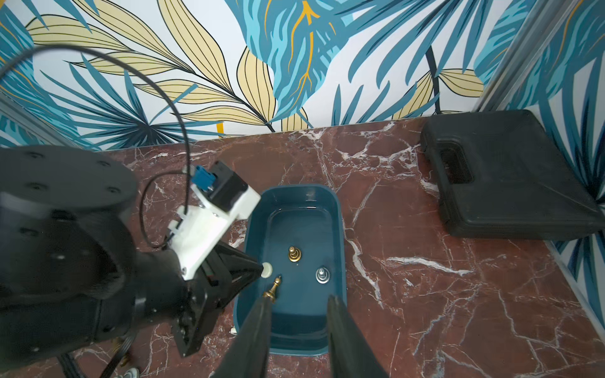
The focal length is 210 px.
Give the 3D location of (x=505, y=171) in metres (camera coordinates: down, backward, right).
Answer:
(-0.022, -0.354, 0.348)

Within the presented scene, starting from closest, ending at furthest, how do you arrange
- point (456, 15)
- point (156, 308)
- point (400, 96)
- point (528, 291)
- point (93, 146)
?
point (156, 308)
point (528, 291)
point (456, 15)
point (400, 96)
point (93, 146)

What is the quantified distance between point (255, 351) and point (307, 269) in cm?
33.4

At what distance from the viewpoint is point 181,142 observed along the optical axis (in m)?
0.635

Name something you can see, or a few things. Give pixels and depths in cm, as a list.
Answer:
- flat black case [507, 176]: 34.9 cm

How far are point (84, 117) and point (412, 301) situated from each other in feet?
2.949

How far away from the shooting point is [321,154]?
0.522 m

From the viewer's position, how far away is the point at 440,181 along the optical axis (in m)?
0.391

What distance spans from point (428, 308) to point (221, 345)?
0.337 m

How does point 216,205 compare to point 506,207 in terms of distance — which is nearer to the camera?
point 216,205

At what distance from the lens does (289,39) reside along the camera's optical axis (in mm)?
430

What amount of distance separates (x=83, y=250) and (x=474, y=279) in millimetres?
471

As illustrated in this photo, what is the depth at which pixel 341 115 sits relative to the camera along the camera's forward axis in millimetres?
566

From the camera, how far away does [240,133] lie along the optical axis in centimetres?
62.4

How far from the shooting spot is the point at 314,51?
44.6 cm

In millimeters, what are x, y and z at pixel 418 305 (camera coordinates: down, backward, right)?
(177, -336, 192)

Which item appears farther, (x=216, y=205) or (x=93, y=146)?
(x=93, y=146)

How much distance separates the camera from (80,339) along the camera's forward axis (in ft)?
0.441
